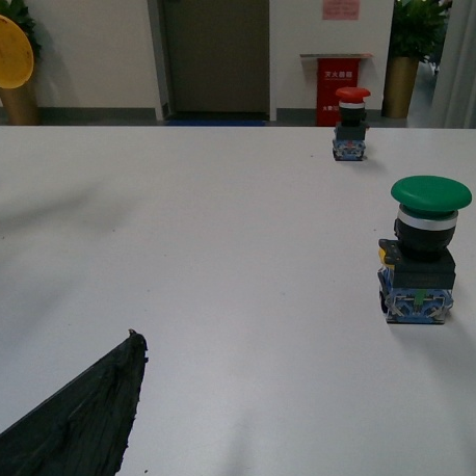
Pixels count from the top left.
> Keeping the red stand at (351,143) where it is, which way must the yellow button at (0,49) be moved to reach it, right or left?
right
> Taking the yellow button at (0,49) as reference, does the green button at (425,250) lie to the right or left of it in the picture?
right
> Using the green button at (425,250) as the anchor, which vertical direction in the image is the yellow button at (0,49)? Answer up or down.
up
> To get to the red stand at (351,143), does the green button at (425,250) need to travel up or down in the frame?
up
